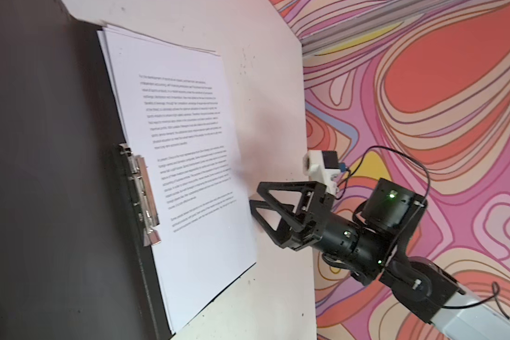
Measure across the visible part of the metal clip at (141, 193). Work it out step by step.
Actual size ≈ 9.6 cm
Edge pixels: (130, 148), (153, 243)
Size in pixels = √((153 − 130)² + (243 − 148)²) = 98 px
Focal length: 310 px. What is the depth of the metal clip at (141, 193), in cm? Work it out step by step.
Depth = focal length × actual size / size in pixels = 310 × 9.6 / 98 = 30.4 cm
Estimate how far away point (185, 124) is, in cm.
39.3
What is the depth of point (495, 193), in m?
0.613
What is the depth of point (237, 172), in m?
0.487
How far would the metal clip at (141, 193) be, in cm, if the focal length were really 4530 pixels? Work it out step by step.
Depth = focal length × actual size / size in pixels = 4530 × 9.6 / 98 = 443.8 cm
